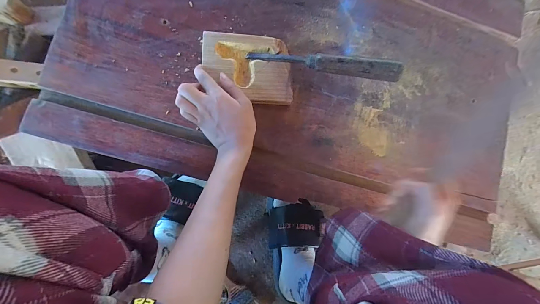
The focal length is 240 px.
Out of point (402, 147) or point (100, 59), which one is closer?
point (100, 59)

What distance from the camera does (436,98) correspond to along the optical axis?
458 millimetres

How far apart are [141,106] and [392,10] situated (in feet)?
1.598

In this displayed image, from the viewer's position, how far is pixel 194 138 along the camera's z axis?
394 mm

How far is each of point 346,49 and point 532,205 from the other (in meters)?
0.729

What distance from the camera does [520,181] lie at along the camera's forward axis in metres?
0.693

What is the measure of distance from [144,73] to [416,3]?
0.520 metres

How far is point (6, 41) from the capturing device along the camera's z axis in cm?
50.4

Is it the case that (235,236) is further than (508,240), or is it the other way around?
(508,240)

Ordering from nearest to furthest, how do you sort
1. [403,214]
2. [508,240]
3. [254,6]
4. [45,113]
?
1. [403,214]
2. [45,113]
3. [254,6]
4. [508,240]

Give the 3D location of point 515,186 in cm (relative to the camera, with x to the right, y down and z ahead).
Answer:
(69.3, 9.8, 68.7)

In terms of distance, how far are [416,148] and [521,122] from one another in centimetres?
55.7

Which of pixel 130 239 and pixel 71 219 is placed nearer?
pixel 71 219

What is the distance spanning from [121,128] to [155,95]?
0.234 ft

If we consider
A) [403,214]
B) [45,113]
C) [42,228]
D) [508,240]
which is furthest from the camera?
[508,240]

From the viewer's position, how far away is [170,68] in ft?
1.280

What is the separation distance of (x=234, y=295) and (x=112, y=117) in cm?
43.9

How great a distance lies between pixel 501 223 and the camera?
668 mm

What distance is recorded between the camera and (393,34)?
0.460m

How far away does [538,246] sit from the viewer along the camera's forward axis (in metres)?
0.676

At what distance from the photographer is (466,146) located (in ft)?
1.500

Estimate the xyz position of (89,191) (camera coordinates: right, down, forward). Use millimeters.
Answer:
(-168, 37, 227)

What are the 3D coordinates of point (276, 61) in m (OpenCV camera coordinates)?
(0.010, -0.148, 0.397)
